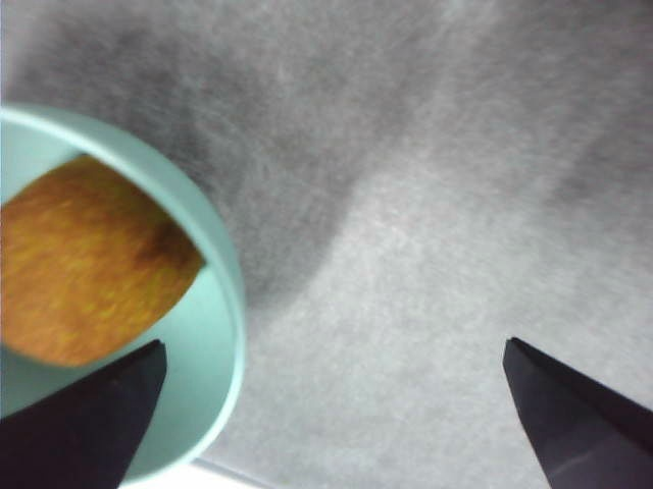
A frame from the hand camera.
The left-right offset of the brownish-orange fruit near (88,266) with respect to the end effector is 6.6cm left.
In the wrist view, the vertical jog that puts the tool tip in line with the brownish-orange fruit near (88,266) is 2.2cm up.
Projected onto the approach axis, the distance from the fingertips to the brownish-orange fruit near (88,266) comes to 0.8cm.
